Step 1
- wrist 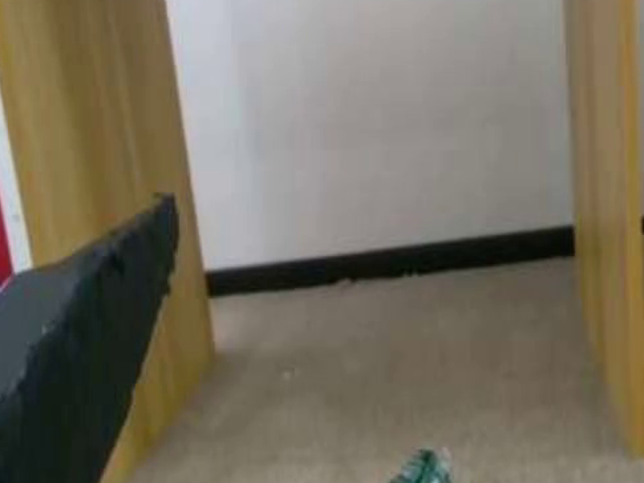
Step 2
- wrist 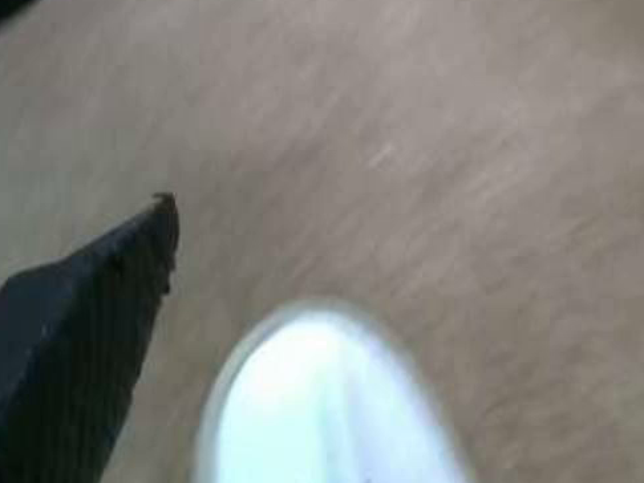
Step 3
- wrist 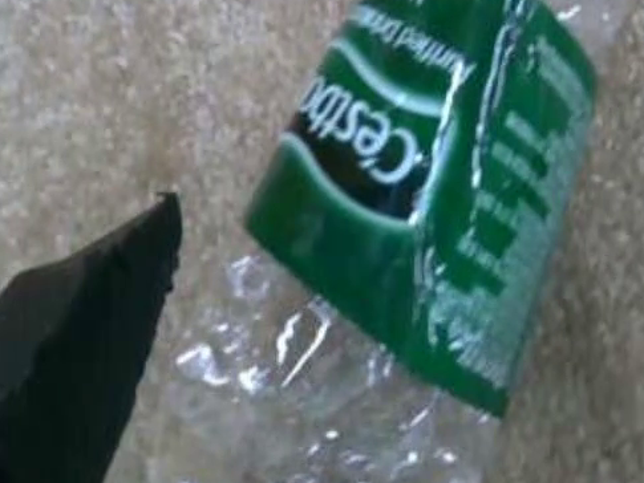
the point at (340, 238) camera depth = 0.11 m.
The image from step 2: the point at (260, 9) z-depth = 0.41 m.
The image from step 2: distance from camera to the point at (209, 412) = 0.27 m.
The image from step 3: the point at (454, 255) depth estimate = 0.10 m.
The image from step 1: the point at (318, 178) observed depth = 1.33 m.
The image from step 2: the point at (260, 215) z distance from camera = 0.33 m.
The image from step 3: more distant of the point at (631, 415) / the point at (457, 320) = The point at (631, 415).
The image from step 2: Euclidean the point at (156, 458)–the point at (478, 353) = 0.14 m.
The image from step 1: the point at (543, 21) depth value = 1.16 m.
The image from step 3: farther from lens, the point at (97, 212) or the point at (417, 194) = The point at (97, 212).
